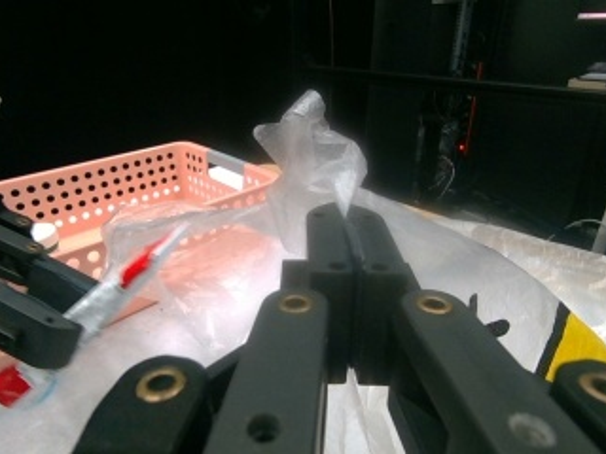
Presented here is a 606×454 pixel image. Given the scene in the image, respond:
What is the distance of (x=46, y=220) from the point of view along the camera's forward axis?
462mm

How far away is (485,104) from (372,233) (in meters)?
1.945

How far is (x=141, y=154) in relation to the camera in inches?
20.22

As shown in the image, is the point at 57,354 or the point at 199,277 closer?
the point at 57,354

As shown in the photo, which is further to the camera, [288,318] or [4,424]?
[4,424]

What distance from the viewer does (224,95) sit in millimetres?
1459

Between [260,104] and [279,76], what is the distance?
0.132 meters

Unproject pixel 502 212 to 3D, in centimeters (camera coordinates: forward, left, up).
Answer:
(177.2, -86.8, 6.1)

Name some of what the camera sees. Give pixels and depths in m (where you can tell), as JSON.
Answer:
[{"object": "bag", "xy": [315, 150]}, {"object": "tube", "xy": [114, 288], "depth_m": 0.170}]

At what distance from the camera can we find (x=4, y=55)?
92.6cm

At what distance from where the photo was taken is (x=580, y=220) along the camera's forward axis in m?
1.492

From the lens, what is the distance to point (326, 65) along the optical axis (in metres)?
1.418

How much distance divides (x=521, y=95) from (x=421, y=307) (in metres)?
1.020

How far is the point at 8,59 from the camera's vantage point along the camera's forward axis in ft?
3.061

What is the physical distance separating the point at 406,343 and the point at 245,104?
1552mm

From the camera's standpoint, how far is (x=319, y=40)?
139.7 centimetres

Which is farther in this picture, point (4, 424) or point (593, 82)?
point (593, 82)

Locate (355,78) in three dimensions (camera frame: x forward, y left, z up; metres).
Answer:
(1.239, -0.157, 0.449)
